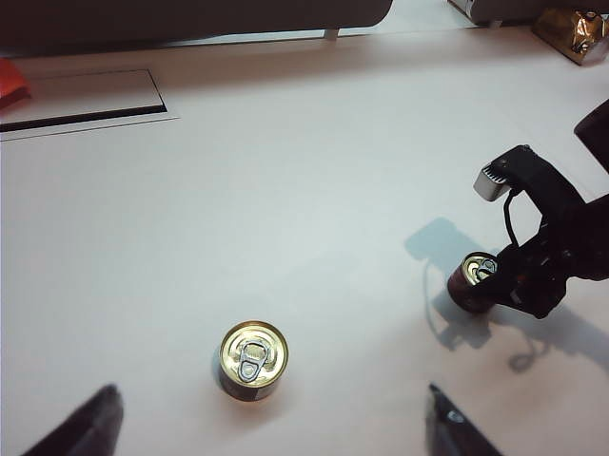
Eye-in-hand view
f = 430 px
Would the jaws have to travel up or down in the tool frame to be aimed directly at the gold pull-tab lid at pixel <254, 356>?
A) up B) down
B
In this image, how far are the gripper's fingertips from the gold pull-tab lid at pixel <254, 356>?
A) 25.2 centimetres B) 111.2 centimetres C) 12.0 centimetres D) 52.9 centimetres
A
